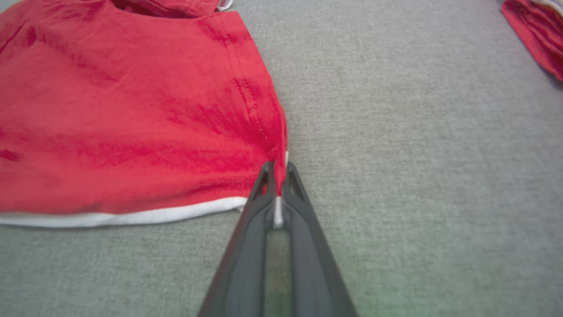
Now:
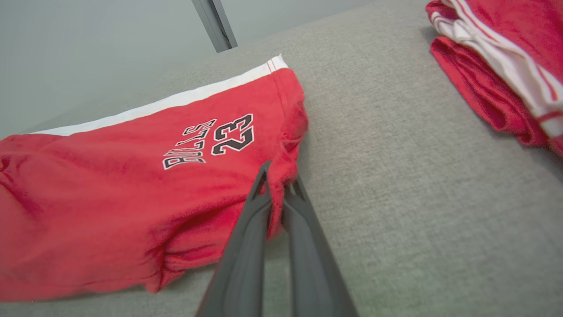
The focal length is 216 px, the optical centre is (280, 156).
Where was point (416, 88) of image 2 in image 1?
[484, 35]
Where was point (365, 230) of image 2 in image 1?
[417, 138]
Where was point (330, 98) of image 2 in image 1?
[391, 27]
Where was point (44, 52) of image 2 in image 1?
out of view
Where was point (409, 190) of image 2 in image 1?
[467, 113]
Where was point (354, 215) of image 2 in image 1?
[407, 124]
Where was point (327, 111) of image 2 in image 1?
[387, 36]
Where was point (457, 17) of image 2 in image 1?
out of view
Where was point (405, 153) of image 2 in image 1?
[467, 84]
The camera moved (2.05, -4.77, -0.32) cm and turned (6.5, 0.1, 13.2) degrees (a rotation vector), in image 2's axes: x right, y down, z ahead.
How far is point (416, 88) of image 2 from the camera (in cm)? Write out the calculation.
In image 1: (484, 35)
Lens distortion: too large to triangulate
Estimated depth ≈ 15.4 cm
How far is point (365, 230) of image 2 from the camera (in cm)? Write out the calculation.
In image 1: (417, 138)
Lens distortion: small
With the camera's turn undone = (417, 138) rotated by (-6.5, -0.1, -13.2) degrees = (410, 132)
Disparity in y = 132 − 230 = -98 px
Pixels from centre = 132 − 156 = -24 px
Depth = (focal length × move down − pixels from centre × move ahead) ÷ disparity = (216 × (-4.77) − (-24) × (-0.32)) ÷ (-98) = (-1030.32 − 7.68) ÷ (-98) = -1038 ÷ (-98) = 10.6 cm
